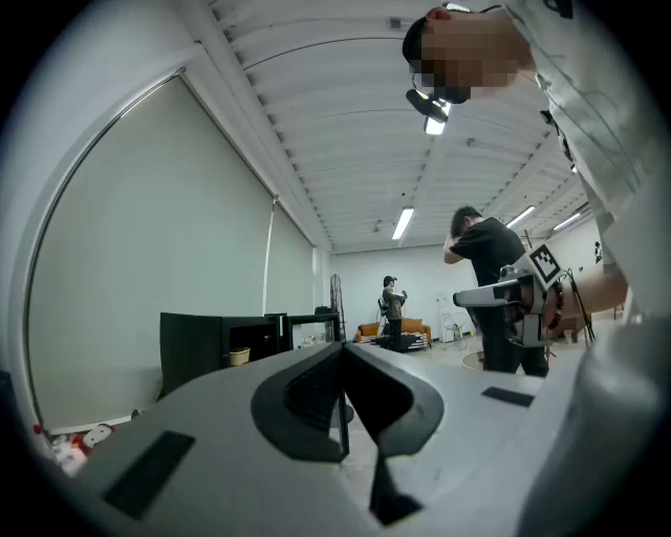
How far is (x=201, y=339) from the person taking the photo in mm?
331

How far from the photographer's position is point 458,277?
357.3 centimetres

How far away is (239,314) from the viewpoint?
1.21 meters

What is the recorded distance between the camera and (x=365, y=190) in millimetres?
2300

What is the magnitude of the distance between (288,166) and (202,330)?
6.692 ft

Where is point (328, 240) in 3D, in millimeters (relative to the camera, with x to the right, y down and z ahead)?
(-212, -642, 3804)

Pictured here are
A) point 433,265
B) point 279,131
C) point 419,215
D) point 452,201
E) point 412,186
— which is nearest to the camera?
point 279,131

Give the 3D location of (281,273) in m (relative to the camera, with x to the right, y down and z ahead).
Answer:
(-0.735, 0.081, 2.014)

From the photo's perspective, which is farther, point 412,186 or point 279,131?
point 412,186

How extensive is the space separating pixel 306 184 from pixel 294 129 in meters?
0.83

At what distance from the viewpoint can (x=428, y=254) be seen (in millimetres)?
3823

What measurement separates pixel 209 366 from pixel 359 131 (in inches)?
84.37

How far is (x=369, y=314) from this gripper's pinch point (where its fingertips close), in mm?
3874

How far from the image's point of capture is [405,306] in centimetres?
364.4

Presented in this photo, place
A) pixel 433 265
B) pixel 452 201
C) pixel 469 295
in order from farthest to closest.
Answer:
pixel 433 265 → pixel 452 201 → pixel 469 295

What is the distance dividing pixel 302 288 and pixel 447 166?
296.1cm

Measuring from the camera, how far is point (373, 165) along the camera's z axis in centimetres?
185.1

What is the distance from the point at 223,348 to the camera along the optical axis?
0.36 m

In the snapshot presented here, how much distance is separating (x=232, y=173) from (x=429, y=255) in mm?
4322

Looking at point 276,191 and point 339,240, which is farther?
point 339,240

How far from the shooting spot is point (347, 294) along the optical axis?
390.7 centimetres

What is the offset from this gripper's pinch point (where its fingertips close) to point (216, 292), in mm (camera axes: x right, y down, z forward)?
(-906, 133, 893)

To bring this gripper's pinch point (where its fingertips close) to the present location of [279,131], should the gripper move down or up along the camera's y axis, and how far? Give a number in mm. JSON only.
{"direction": "up", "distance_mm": 1521}

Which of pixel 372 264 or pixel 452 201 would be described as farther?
pixel 372 264

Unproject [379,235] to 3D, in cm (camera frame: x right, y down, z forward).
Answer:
(100.7, -76.7, 372.2)

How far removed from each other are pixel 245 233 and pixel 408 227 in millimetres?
3183

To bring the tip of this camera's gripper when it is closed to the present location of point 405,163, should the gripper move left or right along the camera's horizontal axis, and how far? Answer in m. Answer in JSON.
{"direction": "right", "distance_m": 0.892}
